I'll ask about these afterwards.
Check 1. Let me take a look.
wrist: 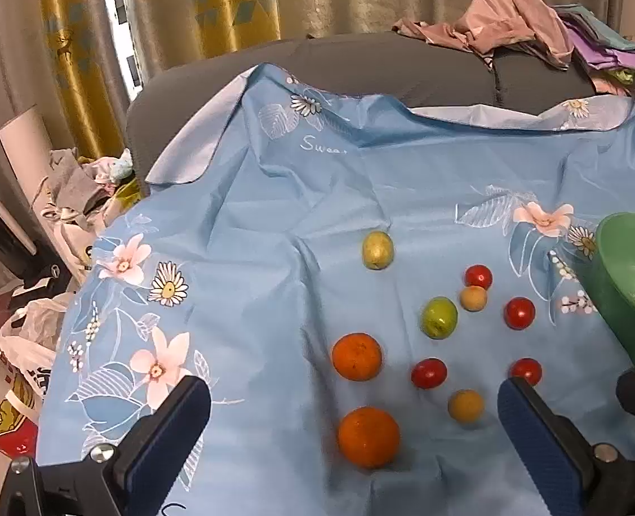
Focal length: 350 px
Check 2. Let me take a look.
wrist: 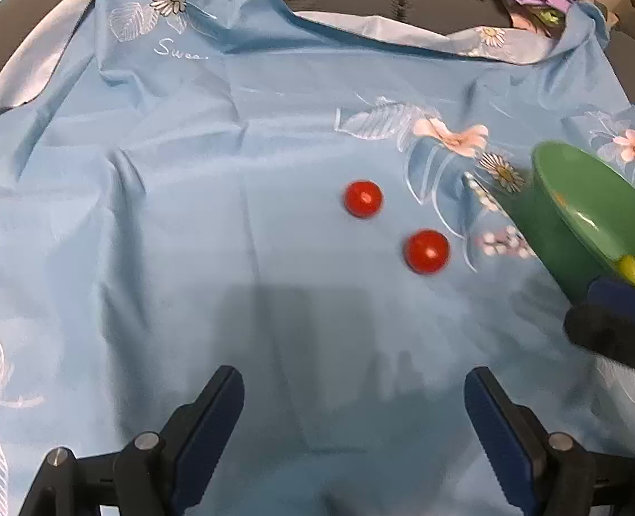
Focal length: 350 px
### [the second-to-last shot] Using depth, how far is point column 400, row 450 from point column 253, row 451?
Measured point to point, point column 400, row 450 and point column 253, row 451 are 12 cm apart.

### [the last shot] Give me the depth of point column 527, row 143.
As far as I can tell, point column 527, row 143 is 40 cm from the camera.

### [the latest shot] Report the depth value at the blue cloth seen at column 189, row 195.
The range from the camera to the blue cloth seen at column 189, row 195 is 25 cm.

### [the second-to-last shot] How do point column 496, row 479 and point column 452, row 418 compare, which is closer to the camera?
The nearer to the camera, of point column 496, row 479 and point column 452, row 418, is point column 496, row 479.

